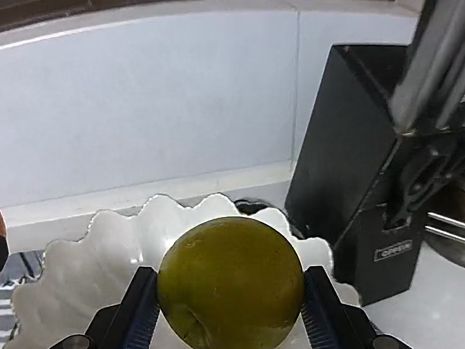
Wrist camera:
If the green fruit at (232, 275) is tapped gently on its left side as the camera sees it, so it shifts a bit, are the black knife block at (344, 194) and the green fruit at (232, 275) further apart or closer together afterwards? closer together
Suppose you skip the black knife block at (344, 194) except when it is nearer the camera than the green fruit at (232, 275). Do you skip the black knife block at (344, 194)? yes
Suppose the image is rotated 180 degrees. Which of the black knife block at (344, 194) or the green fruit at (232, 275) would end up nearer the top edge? the green fruit
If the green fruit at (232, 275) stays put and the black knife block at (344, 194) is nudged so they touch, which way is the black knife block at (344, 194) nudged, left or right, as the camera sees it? left
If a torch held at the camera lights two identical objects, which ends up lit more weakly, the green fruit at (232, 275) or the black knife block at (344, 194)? the black knife block
